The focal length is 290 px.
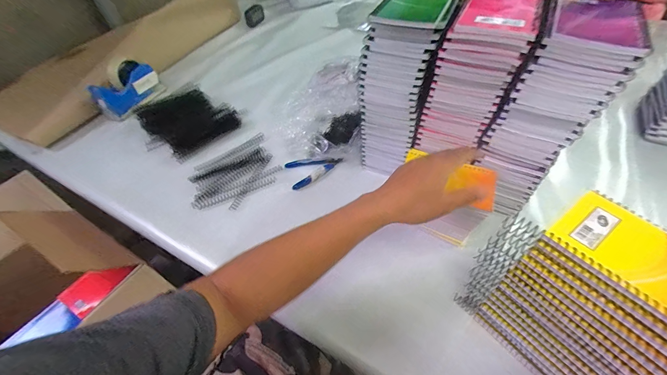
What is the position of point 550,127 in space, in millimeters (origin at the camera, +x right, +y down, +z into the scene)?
(270, -75, 366)

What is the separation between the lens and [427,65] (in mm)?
381

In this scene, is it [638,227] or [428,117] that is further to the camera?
[428,117]

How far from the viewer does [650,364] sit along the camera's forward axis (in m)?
0.230

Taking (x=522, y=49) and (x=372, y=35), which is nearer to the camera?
(x=522, y=49)

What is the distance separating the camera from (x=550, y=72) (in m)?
0.323

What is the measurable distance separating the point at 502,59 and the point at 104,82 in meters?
0.915

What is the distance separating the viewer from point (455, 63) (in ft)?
1.180

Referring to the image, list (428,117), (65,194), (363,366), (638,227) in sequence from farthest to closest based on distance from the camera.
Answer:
(65,194) > (428,117) > (363,366) > (638,227)

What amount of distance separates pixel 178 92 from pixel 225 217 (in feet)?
1.328

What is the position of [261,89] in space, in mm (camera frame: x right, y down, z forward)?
(-193, -261, 785)

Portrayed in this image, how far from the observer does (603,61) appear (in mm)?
297

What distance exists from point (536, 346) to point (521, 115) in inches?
10.70

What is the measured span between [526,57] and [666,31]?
0.925 metres

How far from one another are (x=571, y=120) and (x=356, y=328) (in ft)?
1.199

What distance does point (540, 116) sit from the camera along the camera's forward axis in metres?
0.361

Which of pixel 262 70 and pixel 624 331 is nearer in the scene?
pixel 624 331

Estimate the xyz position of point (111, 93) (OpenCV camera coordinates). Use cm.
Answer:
(-52.8, -22.4, 69.8)

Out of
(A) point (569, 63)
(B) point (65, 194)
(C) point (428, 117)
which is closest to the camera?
(A) point (569, 63)

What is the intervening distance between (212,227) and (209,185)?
9.9 cm

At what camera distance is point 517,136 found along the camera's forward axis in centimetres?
39.3

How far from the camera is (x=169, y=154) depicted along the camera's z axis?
0.613 m

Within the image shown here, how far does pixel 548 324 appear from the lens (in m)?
0.298
